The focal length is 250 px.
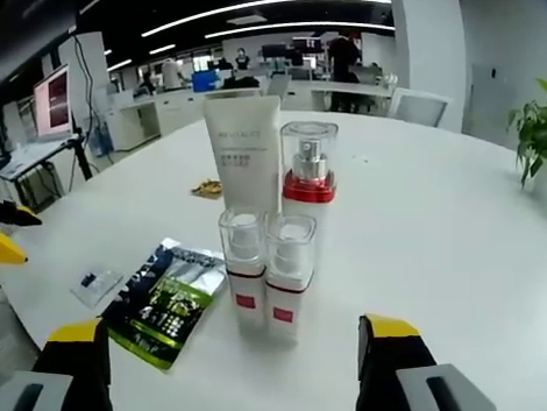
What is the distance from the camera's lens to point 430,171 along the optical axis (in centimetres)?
49.7

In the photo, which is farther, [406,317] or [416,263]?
[416,263]

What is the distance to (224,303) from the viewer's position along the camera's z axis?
0.24 metres

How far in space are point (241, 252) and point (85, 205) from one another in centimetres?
48.4

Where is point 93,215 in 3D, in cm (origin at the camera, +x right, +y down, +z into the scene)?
(-35.4, 1.9, 39.5)

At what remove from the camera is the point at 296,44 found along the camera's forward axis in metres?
4.27

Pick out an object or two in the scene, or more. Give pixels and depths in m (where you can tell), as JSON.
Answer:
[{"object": "little brown packet", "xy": [206, 188], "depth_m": 0.459}, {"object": "small clear sachet", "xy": [97, 282]}, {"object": "smooth white round-edged desk", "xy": [469, 236]}, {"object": "red collar", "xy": [310, 190], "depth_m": 0.168}, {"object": "tall white squeeze tube", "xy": [243, 153], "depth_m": 0.181}]

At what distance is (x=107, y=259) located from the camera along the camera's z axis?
290 mm

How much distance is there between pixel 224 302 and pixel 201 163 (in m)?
0.41

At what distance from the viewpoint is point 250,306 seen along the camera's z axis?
180mm

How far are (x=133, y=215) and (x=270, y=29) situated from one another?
18.488ft

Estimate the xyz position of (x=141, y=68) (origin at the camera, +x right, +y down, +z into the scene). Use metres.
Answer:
(-2.886, -3.240, 4.433)

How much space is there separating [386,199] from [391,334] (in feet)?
1.16

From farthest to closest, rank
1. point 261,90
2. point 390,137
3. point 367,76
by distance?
point 367,76, point 261,90, point 390,137

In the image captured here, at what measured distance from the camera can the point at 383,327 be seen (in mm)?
90

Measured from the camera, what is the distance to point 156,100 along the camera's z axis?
8.691 feet

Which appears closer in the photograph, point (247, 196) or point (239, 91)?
point (247, 196)

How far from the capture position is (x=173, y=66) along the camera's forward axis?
377.1cm
